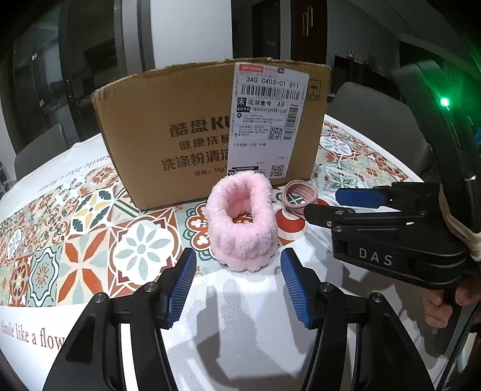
Check the length of the fluffy pink cloth at (239, 246). [cm] A rough figure will do. Format: JSON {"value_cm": 8}
What does the fluffy pink cloth at (239, 246) measure across, in cm? A rough figure will do. Format: JSON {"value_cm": 5}
Distance of the patterned tile-print cloth at (81, 241) from the lens, in cm? A rough figure will do. Format: JSON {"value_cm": 17}
